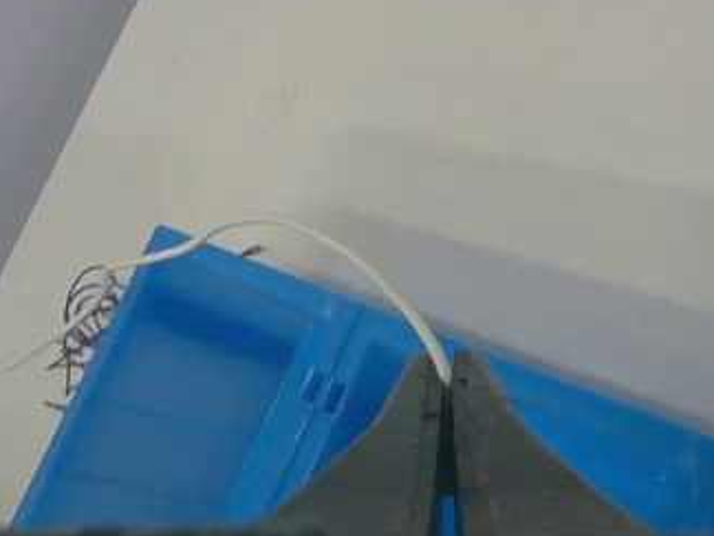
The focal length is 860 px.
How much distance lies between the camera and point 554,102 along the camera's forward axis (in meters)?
0.453

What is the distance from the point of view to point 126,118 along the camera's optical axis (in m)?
0.735

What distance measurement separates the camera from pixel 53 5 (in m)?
0.830

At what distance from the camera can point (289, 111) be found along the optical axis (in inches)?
23.48

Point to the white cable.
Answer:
(366, 270)

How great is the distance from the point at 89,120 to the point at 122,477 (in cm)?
42.1

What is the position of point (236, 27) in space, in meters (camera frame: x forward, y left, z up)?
(0.681, 0.092, 0.186)

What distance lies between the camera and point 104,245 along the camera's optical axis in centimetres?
68.1

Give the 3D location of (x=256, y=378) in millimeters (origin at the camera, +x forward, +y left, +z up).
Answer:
(484, 54, -61)

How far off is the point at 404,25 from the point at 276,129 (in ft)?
0.372

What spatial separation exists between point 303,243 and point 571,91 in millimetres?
189

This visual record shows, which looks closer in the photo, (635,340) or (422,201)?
(635,340)

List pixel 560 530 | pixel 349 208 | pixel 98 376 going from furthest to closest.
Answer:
1. pixel 349 208
2. pixel 98 376
3. pixel 560 530

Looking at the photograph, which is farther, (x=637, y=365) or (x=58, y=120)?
(x=58, y=120)

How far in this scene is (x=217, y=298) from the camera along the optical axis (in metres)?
0.455

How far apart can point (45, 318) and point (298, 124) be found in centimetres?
26.8

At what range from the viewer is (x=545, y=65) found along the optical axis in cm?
46.7

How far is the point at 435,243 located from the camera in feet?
1.539
